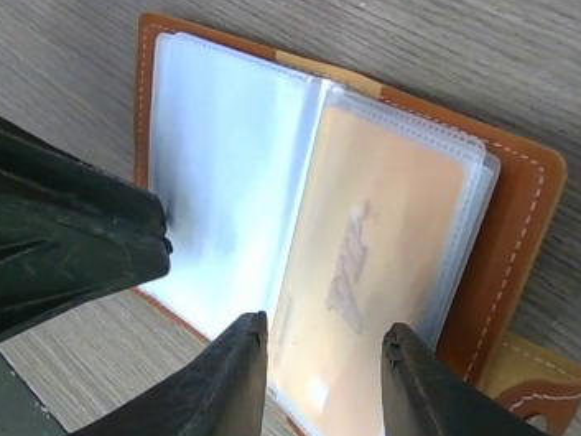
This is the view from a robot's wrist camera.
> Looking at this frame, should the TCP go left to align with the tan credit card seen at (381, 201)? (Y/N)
N
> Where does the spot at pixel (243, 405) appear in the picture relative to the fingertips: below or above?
below
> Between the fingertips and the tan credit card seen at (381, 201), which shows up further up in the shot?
the tan credit card seen at (381, 201)
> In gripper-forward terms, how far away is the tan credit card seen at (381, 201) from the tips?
2.8 centimetres
